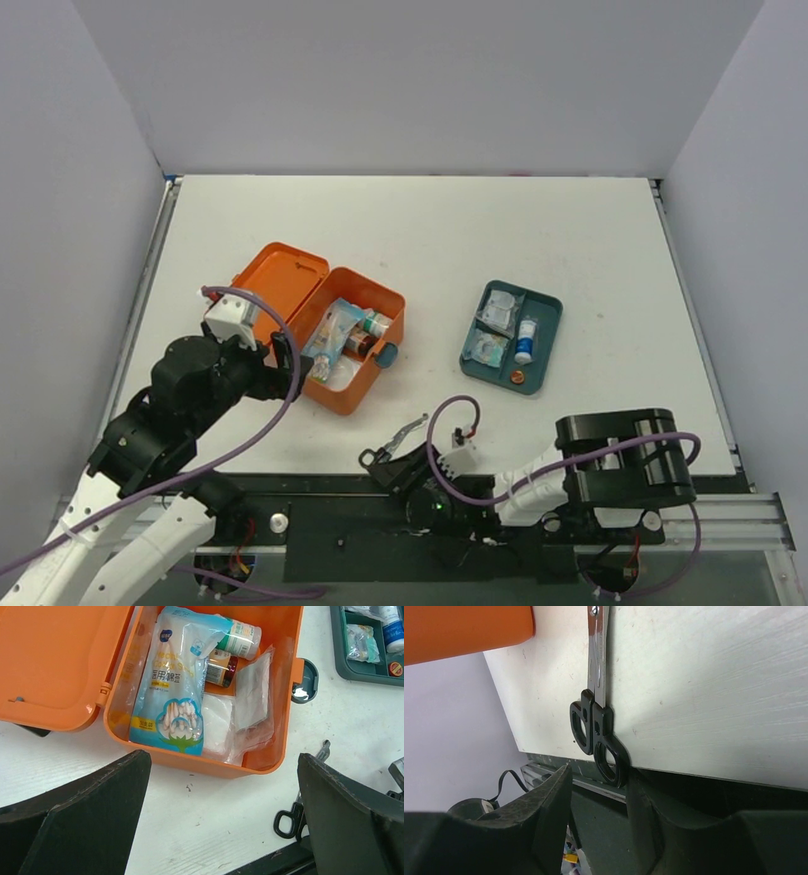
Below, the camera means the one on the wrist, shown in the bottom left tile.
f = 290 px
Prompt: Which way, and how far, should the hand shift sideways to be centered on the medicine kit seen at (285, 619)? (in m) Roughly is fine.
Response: 0.06 m right to line up with the medicine kit seen at (285, 619).

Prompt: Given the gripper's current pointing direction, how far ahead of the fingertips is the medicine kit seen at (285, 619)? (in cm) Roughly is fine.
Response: That'd be 23 cm.

